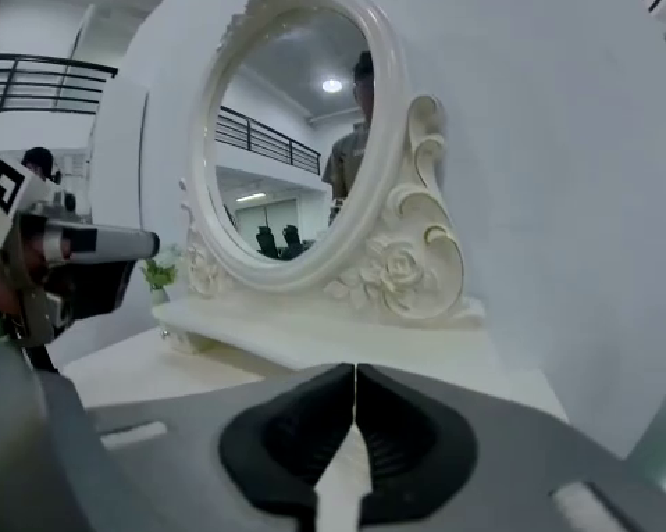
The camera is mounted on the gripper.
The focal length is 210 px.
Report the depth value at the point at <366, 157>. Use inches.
10.8 in, roughly.
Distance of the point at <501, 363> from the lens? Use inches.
The point at <501, 363> sits about 7.4 in away.
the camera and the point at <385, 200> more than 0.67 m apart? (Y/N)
N
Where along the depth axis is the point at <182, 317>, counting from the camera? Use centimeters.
It's about 42.9 cm away.
